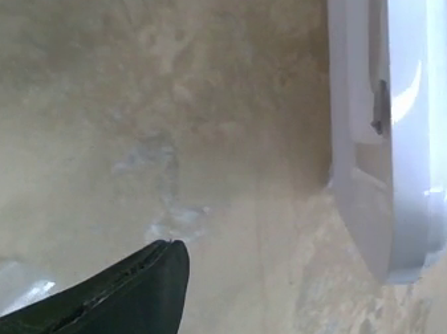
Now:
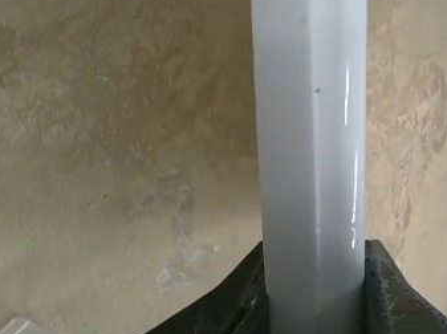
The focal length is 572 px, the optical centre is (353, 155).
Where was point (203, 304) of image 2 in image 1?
on the gripper
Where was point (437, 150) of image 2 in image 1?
out of view
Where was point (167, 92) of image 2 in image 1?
[142, 58]
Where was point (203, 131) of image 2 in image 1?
[183, 97]
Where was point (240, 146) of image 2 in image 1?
[224, 112]
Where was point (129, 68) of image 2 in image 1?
[101, 35]
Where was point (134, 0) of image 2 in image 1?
out of view
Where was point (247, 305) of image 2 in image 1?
on the gripper
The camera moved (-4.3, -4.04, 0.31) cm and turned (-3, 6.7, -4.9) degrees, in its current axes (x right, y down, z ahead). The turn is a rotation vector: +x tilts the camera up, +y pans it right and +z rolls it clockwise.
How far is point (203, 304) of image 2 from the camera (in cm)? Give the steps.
Match in image 1: it moves with the camera, so can't triangulate
Depth by eye ≈ 9.7 cm
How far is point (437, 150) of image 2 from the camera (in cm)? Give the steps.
Match in image 1: out of view, so can't triangulate
Depth by eye ≈ 46.4 cm
